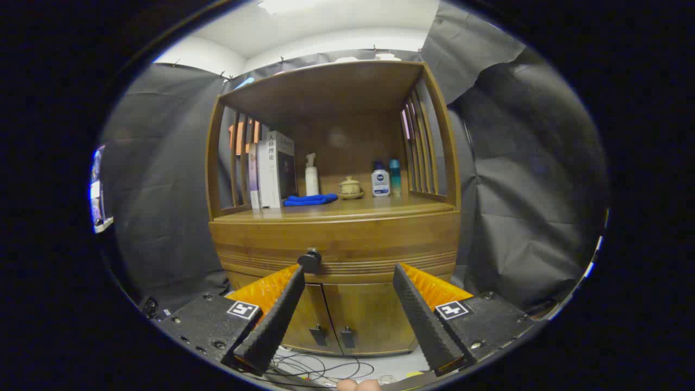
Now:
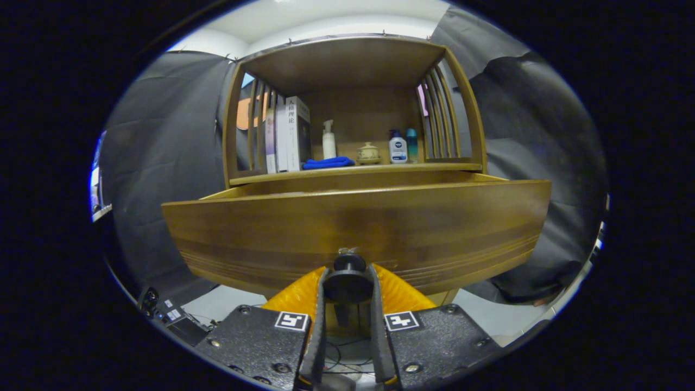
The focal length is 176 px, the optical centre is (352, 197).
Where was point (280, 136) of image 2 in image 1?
[262, 173]
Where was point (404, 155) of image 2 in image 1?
[386, 188]
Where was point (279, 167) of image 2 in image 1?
[262, 203]
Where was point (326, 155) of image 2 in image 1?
[308, 190]
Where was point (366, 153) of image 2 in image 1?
[346, 189]
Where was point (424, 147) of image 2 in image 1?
[407, 177]
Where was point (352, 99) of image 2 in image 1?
[334, 128]
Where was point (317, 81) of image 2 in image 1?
[298, 112]
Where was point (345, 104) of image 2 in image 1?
[327, 135]
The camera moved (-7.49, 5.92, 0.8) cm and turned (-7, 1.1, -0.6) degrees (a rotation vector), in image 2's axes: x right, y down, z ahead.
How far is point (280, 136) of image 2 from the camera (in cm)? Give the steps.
Same point in image 1: (262, 173)
Lens distortion: too large to triangulate
Estimated depth ≈ 46.7 cm
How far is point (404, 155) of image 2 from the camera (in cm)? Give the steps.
Same point in image 1: (386, 188)
Lens distortion: too large to triangulate
Estimated depth ≈ 57.4 cm
